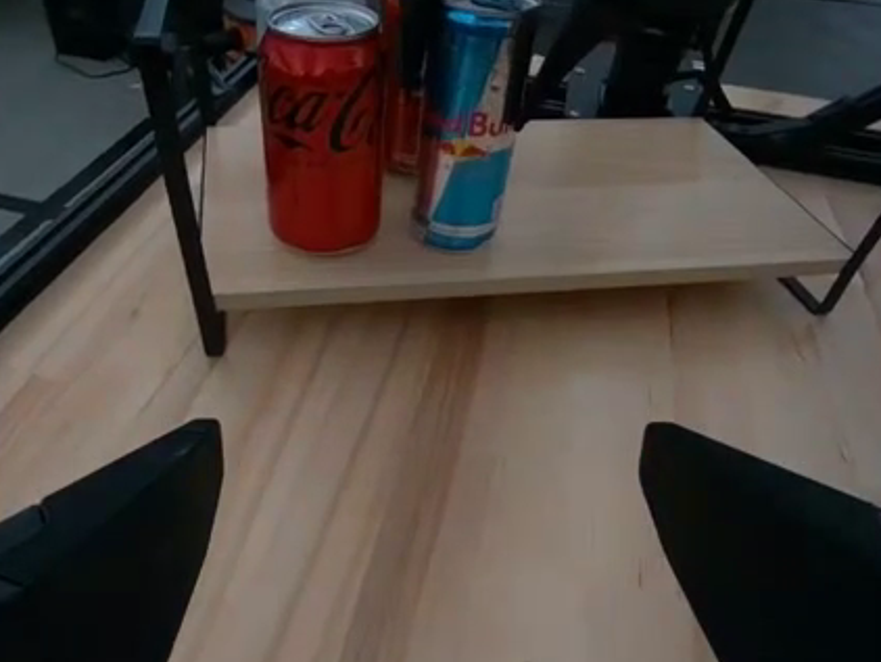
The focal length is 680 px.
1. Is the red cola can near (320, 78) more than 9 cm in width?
No
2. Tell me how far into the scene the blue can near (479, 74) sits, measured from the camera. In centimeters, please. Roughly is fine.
34 cm
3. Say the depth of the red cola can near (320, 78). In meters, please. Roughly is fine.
0.31 m
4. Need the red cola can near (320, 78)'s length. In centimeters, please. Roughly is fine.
13 cm
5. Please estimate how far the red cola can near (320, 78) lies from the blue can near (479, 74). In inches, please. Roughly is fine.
3 in
